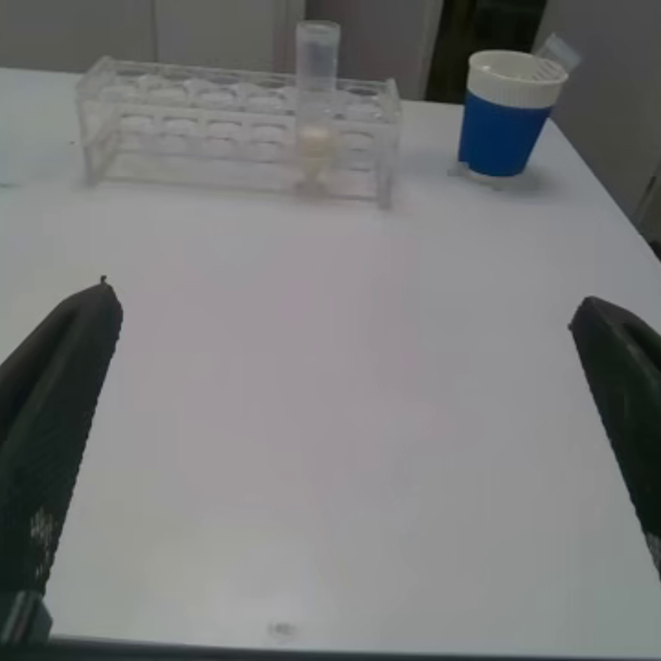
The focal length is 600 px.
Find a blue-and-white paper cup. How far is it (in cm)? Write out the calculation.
Pixel: (515, 79)
Endpoints: (505, 176), (519, 53)
Span in pixels = sqrt((519 - 505)^2 + (176 - 53)^2) = 124 px
Real span ≈ 10.0 cm
Depth = focal length * real span / span in pixels = 600 * 10.0 / 124 = 48.4 cm
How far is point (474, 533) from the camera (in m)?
0.257
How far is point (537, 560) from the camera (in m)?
0.249
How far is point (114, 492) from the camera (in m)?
0.261
